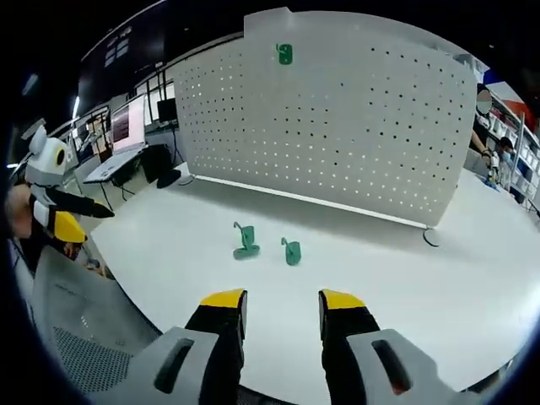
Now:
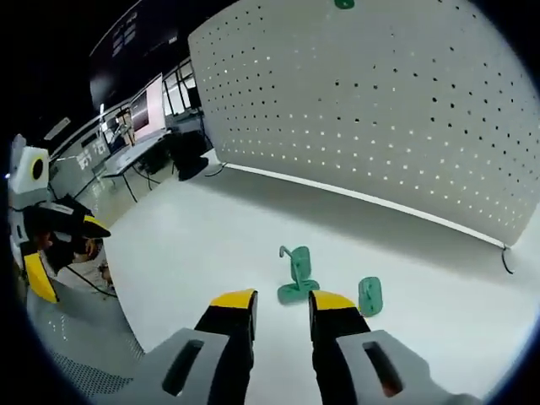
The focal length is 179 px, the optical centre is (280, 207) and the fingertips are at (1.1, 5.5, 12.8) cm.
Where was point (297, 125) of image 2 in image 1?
[256, 147]
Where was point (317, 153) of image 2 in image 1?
[276, 169]
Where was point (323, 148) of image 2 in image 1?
[281, 165]
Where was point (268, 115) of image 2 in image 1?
[235, 138]
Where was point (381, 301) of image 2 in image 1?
[300, 254]
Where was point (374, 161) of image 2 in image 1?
[323, 175]
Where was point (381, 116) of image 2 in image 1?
[329, 143]
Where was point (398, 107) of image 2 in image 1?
[342, 136]
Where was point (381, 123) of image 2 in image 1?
[329, 148]
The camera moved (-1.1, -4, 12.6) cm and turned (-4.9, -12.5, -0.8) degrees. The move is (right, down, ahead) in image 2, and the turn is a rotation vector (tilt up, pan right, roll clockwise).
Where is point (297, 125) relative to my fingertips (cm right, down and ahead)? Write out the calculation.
Same point in image 1: (256, 147)
Lens distortion: small
With the camera's turn undone = (256, 147) rotated by (4.9, 12.5, 0.8) degrees = (296, 130)
Disparity in y = 130 − 125 = 5 px, too small to triangulate
Depth ≈ 26.1 cm
Right of the camera ≈ 2.6 cm
Down from the camera ≈ -13.0 cm
From the fingertips = (right, down, depth) − fingertips = (2.6, -13.0, 26.1) − (1.1, 5.5, 12.8) = (1.5, -18.5, 13.3) cm
Would the fingertips close on that exact spot? no
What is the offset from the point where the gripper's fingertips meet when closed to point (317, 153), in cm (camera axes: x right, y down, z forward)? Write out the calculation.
Same point in image 1: (276, 169)
Lens distortion: too large to triangulate
Depth ≈ 27.5 cm
Right of the camera ≈ 5.9 cm
Down from the camera ≈ -8.6 cm
From the fingertips = (right, down, depth) − fingertips = (5.9, -8.6, 27.5) − (1.1, 5.5, 12.8) = (4.8, -14.1, 14.7) cm
Would the fingertips close on that exact spot? no
